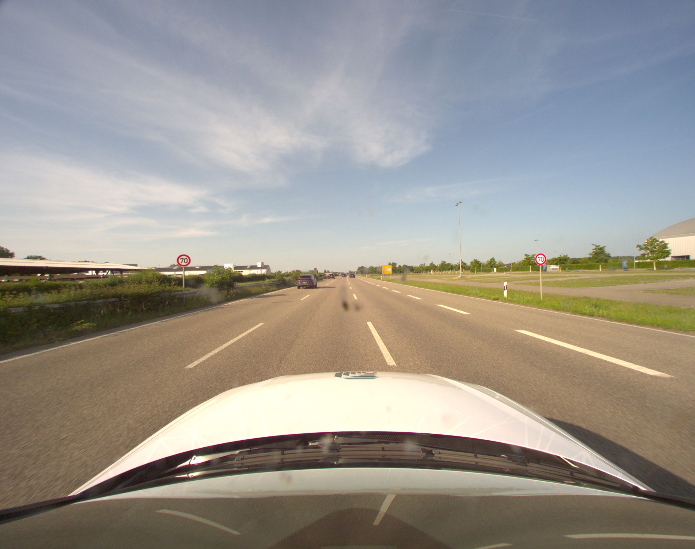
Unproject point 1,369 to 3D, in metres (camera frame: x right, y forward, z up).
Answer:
(-5.91, 4.38, -1.60)

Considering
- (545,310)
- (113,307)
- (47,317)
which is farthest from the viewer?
(545,310)

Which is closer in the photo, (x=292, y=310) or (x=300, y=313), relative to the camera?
(x=300, y=313)

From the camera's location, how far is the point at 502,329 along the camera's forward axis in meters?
7.03

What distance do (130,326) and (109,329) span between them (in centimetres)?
52

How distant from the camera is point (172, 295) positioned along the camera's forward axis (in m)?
11.7

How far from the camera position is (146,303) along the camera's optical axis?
33.3ft

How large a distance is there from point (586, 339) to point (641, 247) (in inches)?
2870

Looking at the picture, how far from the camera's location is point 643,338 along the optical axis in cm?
597

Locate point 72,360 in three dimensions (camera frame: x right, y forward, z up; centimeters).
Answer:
(-515, 479, -160)

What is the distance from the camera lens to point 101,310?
8.21m

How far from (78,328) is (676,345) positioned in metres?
13.9

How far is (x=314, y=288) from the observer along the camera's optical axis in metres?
29.8

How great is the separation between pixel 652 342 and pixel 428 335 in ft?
15.1

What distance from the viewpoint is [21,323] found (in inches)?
249

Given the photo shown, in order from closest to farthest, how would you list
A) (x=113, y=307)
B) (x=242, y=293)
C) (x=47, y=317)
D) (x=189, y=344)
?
(x=189, y=344) < (x=47, y=317) < (x=113, y=307) < (x=242, y=293)

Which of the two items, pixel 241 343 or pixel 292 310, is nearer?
pixel 241 343

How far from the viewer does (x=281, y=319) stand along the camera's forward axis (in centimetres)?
900

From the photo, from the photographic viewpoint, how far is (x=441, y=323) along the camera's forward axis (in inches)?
312

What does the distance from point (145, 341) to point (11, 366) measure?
6.32 feet

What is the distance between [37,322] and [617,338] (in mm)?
14103

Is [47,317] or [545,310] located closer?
[47,317]

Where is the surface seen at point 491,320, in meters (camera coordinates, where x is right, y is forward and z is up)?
(4.39, 8.21, -1.49)
